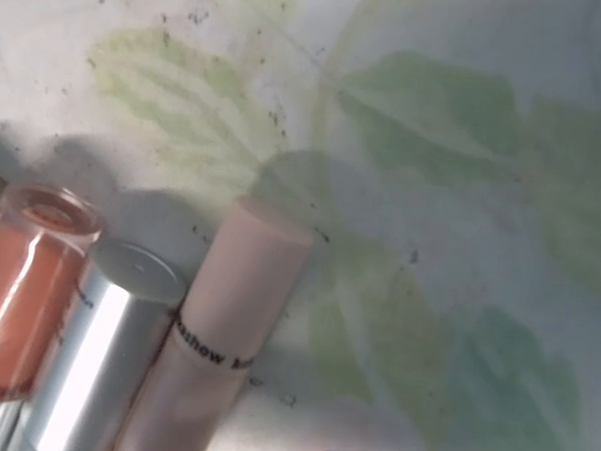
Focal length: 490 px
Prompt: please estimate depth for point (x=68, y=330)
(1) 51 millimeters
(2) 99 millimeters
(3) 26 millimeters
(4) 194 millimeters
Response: 2

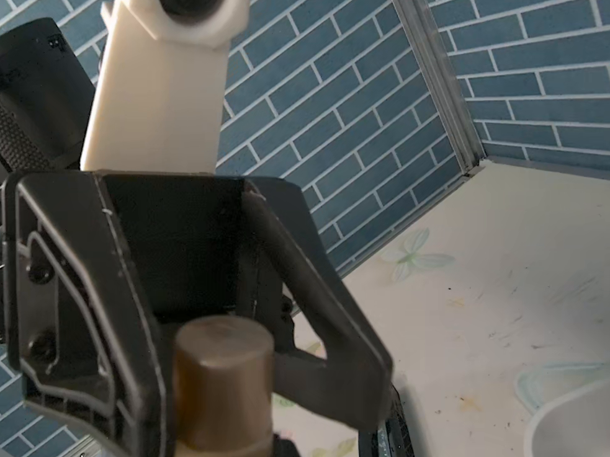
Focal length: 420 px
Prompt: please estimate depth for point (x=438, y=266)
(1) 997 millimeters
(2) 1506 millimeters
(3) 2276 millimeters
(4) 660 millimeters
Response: 4

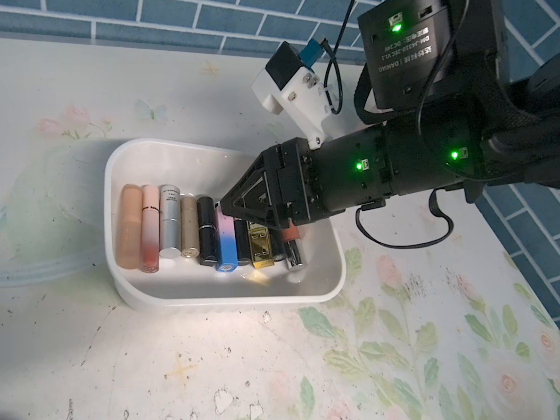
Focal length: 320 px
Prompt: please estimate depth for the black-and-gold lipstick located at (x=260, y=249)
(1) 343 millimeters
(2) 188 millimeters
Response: 1

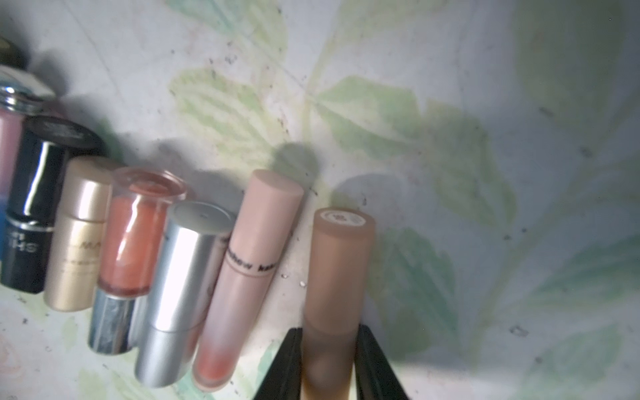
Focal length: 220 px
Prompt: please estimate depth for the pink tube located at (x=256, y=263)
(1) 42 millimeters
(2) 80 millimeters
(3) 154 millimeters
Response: 2

